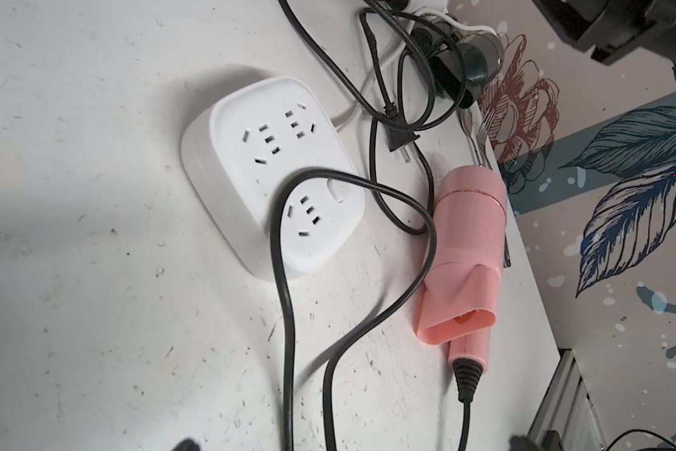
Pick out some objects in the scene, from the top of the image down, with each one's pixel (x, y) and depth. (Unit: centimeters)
1. black power cord: [398, 137], 37.3 cm
2. white power strip: [237, 154], 19.8 cm
3. pink hair dryer: [459, 302], 30.3 cm

